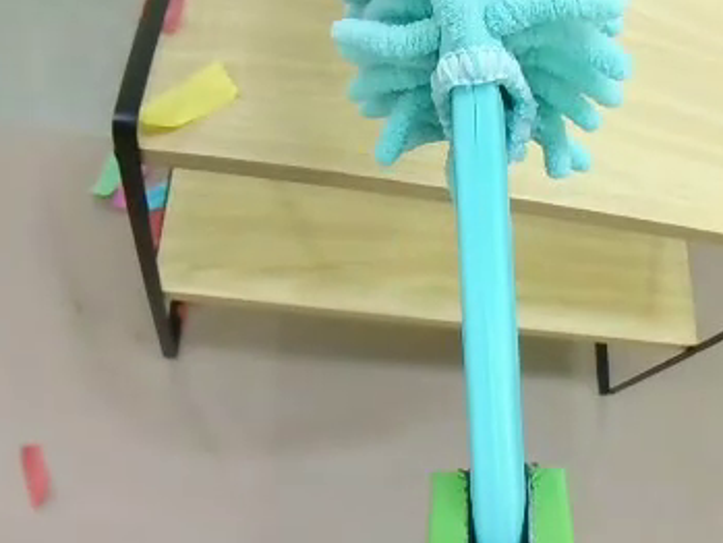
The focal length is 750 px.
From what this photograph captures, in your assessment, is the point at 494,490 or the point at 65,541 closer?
the point at 494,490

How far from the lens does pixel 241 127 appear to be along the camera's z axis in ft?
1.071

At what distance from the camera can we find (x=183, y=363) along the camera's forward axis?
0.624m

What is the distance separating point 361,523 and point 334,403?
0.342ft

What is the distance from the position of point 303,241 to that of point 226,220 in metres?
0.054

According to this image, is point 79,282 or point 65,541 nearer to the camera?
point 65,541

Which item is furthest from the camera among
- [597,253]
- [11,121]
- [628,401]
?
[11,121]

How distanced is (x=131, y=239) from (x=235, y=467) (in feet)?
0.725

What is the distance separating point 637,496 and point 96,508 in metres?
0.481

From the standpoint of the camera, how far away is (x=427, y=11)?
13.9cm

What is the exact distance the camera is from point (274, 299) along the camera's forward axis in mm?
490

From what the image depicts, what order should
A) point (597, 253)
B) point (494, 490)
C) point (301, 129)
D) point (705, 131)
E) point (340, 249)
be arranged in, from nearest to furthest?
point (494, 490) < point (301, 129) < point (705, 131) < point (340, 249) < point (597, 253)

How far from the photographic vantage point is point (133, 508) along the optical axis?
0.572 metres

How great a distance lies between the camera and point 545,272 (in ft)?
1.746

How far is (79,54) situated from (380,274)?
1.568 metres

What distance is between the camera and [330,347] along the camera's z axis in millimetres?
653

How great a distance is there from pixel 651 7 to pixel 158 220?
455 millimetres

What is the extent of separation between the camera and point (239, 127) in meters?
0.327

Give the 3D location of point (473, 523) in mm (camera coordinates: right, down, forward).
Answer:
(19, 43, 124)

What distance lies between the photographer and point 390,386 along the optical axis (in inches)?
25.55

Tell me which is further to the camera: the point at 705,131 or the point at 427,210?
the point at 427,210

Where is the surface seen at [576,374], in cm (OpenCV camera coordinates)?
(20.2, 9.7, 68.4)

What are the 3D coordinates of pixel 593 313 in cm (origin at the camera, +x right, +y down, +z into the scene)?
(16.8, 3.0, 52.7)
